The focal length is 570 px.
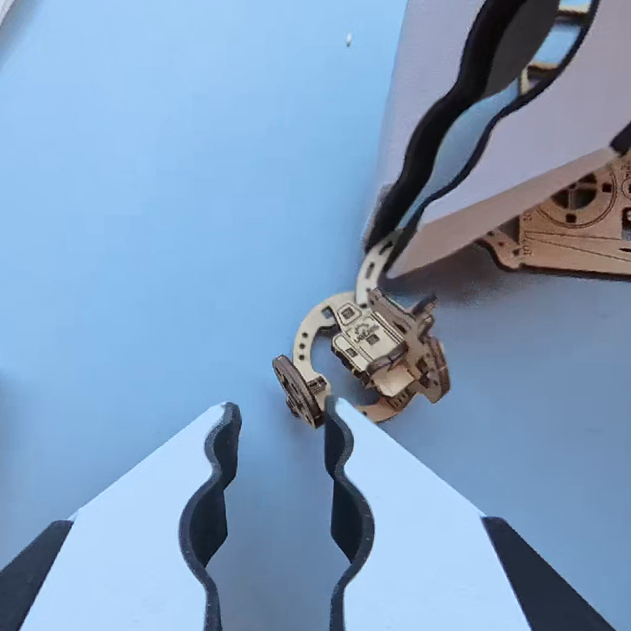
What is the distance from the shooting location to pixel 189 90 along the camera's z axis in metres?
0.211

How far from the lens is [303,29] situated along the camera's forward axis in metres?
0.224

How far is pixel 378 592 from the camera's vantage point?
7.4 cm

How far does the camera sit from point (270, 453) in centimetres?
16.8

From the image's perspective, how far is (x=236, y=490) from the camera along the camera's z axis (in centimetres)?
16.3

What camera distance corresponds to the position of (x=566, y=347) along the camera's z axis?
19.1 centimetres

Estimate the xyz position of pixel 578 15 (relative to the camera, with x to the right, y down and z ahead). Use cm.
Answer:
(8.9, -9.6, 23.3)

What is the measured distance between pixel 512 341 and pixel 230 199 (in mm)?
101

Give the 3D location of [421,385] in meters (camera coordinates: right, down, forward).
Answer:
(0.030, 0.021, 0.164)

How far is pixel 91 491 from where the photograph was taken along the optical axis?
6.21 inches

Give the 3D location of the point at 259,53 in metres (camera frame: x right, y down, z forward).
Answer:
(-0.020, -0.082, 0.219)

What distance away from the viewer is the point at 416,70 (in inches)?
6.33

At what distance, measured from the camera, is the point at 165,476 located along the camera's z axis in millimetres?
100
